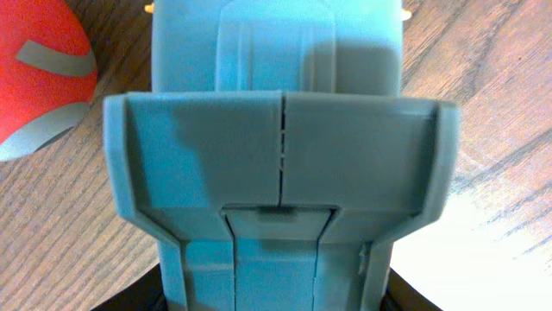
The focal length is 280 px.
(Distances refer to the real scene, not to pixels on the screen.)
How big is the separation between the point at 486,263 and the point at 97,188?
0.187 metres

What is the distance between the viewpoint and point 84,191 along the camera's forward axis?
0.119m

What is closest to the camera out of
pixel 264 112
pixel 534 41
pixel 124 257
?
pixel 264 112

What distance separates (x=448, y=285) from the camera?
0.466 ft

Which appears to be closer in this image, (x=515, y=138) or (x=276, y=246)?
(x=276, y=246)

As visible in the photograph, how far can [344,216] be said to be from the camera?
5.4cm

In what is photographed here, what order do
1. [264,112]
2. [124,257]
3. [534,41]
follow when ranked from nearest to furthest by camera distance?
[264,112] < [534,41] < [124,257]

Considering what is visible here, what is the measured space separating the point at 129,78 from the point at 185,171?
74 millimetres

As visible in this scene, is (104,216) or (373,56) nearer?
(373,56)

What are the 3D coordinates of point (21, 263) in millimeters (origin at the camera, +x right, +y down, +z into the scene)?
(-118, 51, 130)

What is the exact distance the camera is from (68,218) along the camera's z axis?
0.404ft

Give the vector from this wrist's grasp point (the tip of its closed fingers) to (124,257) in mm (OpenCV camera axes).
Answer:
(-70, 13, 36)

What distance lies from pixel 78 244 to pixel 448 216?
0.171 m

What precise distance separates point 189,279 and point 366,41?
0.215 ft

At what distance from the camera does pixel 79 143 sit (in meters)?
0.113

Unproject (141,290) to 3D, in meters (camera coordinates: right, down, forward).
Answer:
(-0.030, 0.031, 0.062)

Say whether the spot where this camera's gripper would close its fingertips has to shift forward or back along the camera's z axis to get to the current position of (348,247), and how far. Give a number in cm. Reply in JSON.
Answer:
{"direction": "back", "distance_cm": 3.4}

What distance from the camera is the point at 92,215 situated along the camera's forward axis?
12.3cm

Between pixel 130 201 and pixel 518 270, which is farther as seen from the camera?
pixel 518 270

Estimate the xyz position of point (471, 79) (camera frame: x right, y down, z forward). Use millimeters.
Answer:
(78, -30, 109)

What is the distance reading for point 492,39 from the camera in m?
0.105

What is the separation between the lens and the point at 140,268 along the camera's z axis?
0.436ft

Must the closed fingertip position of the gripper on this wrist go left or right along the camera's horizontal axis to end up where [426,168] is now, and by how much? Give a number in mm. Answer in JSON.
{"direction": "right", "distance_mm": 27}

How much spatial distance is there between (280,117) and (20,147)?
74mm

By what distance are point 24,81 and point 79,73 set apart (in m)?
0.015

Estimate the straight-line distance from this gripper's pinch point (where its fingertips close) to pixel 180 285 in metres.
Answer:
0.037

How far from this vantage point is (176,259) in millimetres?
61
